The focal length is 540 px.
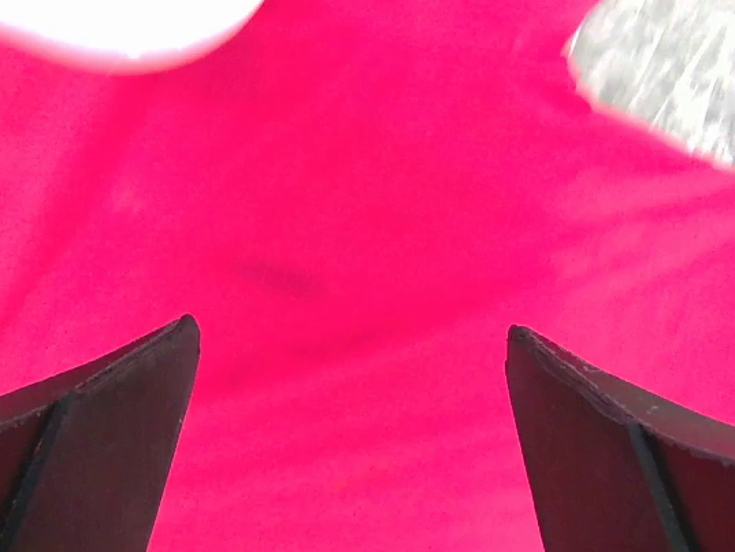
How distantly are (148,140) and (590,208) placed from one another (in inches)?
8.71

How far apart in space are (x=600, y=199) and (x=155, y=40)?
22.9cm

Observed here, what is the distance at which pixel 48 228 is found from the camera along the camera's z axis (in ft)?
0.688

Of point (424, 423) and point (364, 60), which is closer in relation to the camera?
point (364, 60)

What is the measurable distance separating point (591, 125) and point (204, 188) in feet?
0.639

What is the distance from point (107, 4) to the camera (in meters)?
0.194

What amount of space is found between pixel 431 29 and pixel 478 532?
0.284 m

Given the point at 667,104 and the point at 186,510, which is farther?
the point at 667,104

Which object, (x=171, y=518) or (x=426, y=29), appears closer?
(x=426, y=29)

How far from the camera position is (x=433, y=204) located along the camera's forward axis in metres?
0.258

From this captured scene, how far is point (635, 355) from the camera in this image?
0.328 meters

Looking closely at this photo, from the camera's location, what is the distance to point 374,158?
0.243 metres

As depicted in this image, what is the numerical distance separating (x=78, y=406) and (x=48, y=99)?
6.10 inches

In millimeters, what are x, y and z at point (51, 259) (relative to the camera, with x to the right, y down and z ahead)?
(-126, -7, 213)

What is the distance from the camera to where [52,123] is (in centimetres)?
20.0

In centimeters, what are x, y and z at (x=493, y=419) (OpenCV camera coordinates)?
(7.2, 8.2, 30.6)

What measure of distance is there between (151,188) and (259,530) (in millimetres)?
180

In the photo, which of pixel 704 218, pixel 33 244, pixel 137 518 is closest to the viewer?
pixel 137 518

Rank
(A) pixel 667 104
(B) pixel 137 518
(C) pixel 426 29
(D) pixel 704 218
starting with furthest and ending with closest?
(D) pixel 704 218
(A) pixel 667 104
(C) pixel 426 29
(B) pixel 137 518

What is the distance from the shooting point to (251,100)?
0.720 ft

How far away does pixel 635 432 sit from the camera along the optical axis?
7.7 cm

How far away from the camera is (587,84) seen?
26.7cm

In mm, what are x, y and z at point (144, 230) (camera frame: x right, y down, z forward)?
(-92, -19, 221)
